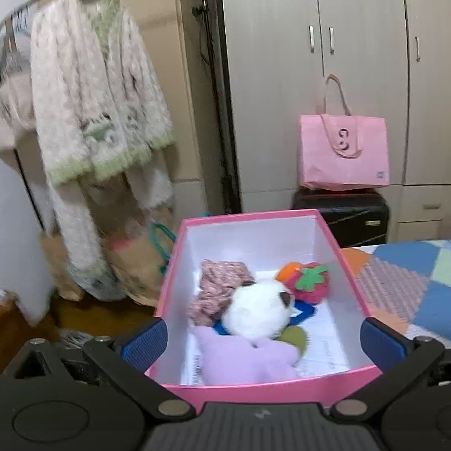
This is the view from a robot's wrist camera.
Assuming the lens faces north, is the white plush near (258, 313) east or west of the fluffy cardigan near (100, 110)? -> east
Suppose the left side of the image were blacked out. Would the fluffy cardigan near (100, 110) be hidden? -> yes
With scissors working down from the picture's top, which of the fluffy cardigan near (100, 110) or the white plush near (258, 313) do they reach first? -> the fluffy cardigan
